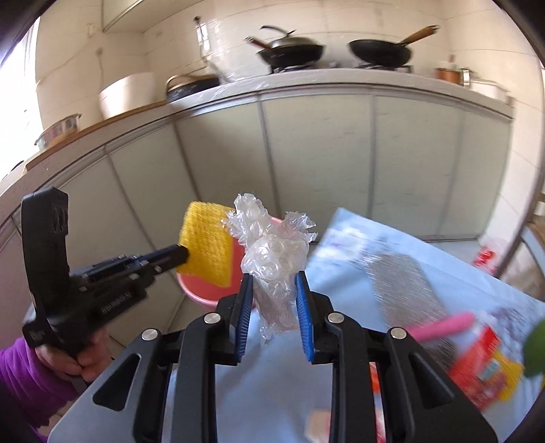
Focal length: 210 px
Q1. I want the one farther from the camera, the surface at (399, 289) or the pale blue desk at (353, 269).
A1. the pale blue desk at (353, 269)

Q2. what depth is the surface at (228, 106) at
A2. ~68.0 centimetres

Q3. What is the distance between the camera and the surface at (336, 232)?
A3. ~36.3 centimetres

